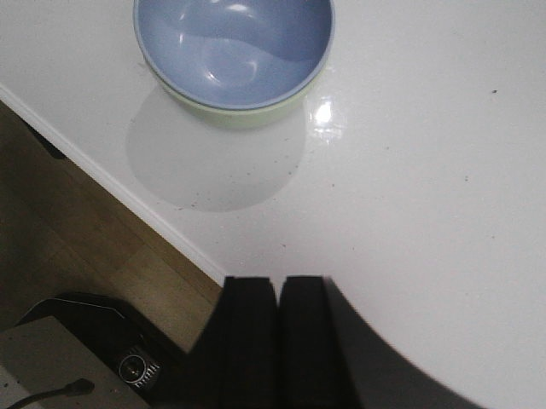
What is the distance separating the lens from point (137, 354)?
0.892 metres

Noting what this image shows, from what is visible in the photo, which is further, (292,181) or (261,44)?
(261,44)

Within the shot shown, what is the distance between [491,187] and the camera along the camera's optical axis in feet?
1.086

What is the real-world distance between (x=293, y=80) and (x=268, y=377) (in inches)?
11.00

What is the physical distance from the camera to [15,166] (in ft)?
3.862

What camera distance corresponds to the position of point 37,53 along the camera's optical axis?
358mm

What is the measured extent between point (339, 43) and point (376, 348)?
1.121 ft

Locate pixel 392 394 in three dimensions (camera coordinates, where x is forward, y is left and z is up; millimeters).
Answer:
(70, -20, -33)

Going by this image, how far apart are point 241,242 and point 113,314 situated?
2.487 ft

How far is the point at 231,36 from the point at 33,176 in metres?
1.026

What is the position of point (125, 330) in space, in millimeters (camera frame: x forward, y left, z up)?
(931, 318, -299)

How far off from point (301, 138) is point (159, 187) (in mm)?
118

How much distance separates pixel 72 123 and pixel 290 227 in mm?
191

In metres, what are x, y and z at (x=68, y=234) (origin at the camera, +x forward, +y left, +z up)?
(1.112, 0.530, -0.106)

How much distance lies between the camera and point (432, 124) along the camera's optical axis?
350mm

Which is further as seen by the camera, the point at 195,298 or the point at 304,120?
the point at 195,298

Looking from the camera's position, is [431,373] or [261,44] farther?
[261,44]

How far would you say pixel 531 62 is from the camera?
379 millimetres

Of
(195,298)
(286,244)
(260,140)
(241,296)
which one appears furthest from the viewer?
(195,298)

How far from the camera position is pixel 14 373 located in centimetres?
62.2

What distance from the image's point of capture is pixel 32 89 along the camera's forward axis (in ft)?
1.132

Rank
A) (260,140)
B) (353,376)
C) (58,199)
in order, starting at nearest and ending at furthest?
(353,376) < (260,140) < (58,199)

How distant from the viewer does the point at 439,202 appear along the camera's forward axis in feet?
1.065
